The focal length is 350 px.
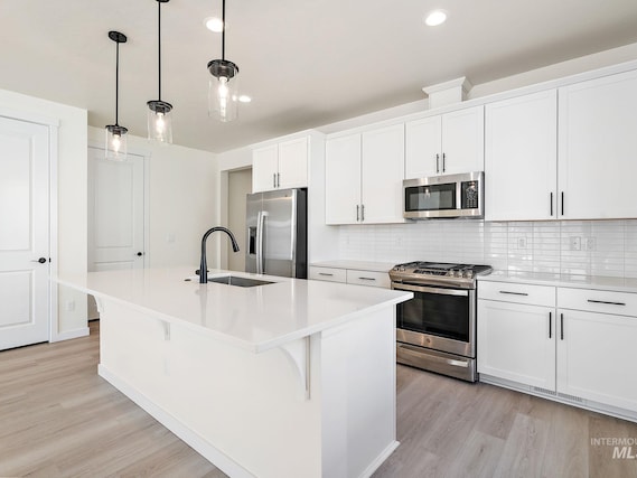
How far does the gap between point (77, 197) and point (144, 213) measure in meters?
1.19

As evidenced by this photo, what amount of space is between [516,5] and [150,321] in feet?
10.1

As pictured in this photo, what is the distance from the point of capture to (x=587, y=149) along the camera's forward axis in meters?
2.53

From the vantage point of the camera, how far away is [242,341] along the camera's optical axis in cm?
105

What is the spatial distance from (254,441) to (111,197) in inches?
169

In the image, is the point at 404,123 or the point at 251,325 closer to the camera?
the point at 251,325

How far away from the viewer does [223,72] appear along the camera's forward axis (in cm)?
183

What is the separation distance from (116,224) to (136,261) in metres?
0.59

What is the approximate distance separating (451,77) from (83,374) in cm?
412

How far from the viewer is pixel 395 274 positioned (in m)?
3.19

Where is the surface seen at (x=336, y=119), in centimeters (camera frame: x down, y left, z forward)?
(-147, -22, 429)

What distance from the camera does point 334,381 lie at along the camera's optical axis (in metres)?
1.48

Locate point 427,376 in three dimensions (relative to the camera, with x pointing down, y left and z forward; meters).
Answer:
(1.16, -0.92, 2.97)

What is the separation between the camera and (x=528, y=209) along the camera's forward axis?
279 cm

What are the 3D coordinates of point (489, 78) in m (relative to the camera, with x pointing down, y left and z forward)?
(-1.45, -1.55, 3.20)

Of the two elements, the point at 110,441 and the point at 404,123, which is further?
the point at 404,123

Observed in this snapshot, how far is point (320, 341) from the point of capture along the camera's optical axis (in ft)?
4.64

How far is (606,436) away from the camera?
82.7 inches

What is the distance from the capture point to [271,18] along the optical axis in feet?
7.56

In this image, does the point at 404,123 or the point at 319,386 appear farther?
the point at 404,123

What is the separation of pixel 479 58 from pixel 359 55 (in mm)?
965

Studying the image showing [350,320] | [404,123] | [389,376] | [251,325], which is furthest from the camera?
[404,123]

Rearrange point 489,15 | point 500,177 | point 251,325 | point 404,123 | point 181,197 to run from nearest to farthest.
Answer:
1. point 251,325
2. point 489,15
3. point 500,177
4. point 404,123
5. point 181,197
